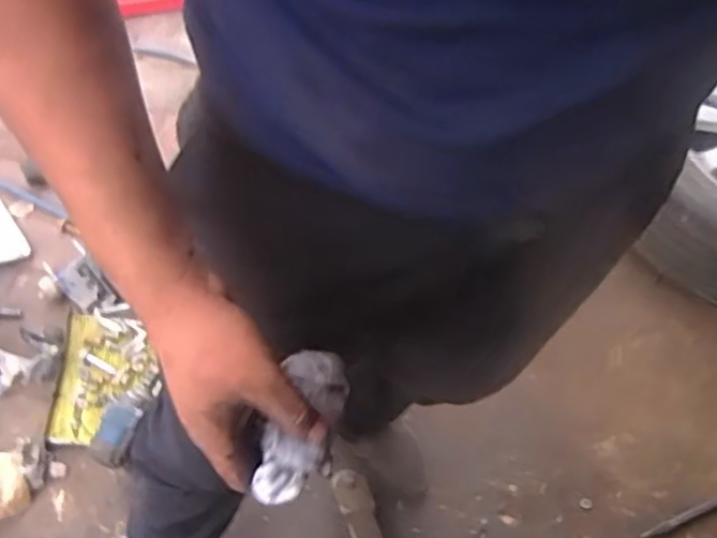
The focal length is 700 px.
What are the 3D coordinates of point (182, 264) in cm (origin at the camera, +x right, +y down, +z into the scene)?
(-10.3, -0.1, 40.3)

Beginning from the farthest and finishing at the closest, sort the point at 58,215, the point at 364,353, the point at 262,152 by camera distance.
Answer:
the point at 58,215
the point at 364,353
the point at 262,152

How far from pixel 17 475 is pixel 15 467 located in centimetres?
1.3

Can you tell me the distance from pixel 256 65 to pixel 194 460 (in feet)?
1.480

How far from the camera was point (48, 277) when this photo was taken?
1.305 metres

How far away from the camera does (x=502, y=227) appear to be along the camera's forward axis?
47.6 cm

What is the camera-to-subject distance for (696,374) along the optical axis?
1439 millimetres

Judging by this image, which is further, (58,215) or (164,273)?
(58,215)

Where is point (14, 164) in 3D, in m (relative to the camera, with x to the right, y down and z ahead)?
(-0.748, -0.221, 1.509)

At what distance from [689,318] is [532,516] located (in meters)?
0.545

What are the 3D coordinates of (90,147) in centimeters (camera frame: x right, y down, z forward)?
(-14.5, -6.4, 38.1)

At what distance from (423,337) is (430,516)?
66.0 centimetres

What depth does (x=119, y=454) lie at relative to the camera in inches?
37.81

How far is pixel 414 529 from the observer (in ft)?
3.864

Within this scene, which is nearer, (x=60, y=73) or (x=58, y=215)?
(x=60, y=73)

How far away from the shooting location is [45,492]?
43.96 inches

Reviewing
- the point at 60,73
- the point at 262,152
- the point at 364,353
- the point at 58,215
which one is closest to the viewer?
the point at 60,73

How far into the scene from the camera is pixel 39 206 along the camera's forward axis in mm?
1465

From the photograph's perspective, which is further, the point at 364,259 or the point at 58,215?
the point at 58,215

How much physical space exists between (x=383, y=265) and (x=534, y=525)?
0.875 metres

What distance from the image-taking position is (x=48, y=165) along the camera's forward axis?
0.381m

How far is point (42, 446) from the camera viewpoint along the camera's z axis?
1.151 m

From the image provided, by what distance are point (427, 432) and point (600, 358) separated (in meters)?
0.398
